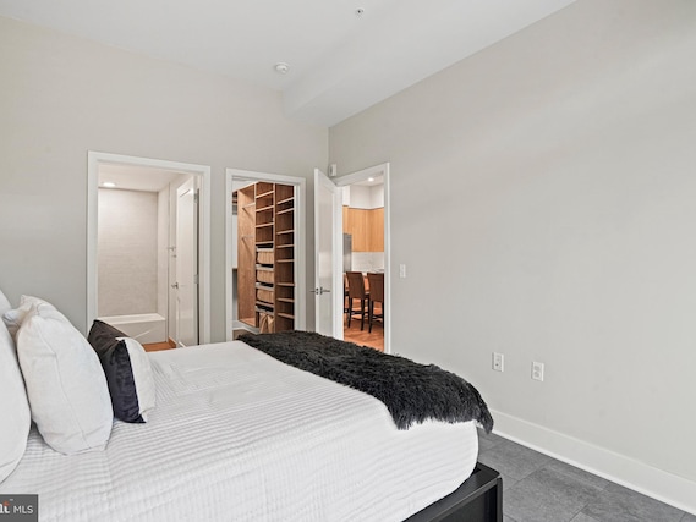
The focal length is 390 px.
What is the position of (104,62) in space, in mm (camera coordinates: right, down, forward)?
(-1993, -1621, 3148)

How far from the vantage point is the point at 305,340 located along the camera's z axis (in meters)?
2.36

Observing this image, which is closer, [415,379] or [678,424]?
[415,379]

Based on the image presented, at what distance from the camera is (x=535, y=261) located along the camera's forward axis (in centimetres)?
256

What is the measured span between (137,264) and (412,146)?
5.38 m

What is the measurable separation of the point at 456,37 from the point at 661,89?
4.18ft

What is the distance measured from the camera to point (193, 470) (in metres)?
0.99

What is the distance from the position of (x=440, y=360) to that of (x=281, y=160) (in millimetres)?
2559

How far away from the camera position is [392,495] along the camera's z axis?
1.28 meters

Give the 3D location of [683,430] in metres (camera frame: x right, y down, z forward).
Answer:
(1.68, 0.85, 1.95)

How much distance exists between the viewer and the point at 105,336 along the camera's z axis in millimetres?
1453

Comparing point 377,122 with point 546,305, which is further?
point 377,122

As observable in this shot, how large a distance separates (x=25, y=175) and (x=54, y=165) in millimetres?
200

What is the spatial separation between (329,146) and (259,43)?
1.49 meters

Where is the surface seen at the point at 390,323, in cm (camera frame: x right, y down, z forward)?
(40, 59, 365)

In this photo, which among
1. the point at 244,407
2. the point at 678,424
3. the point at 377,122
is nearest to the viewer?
the point at 244,407

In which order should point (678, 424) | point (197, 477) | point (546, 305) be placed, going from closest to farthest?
point (197, 477), point (678, 424), point (546, 305)

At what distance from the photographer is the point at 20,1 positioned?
2.65 metres

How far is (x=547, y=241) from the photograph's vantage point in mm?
2491

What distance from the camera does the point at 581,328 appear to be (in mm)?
2338

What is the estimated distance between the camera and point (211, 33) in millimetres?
3011

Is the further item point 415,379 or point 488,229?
point 488,229

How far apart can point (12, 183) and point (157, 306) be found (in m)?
4.21
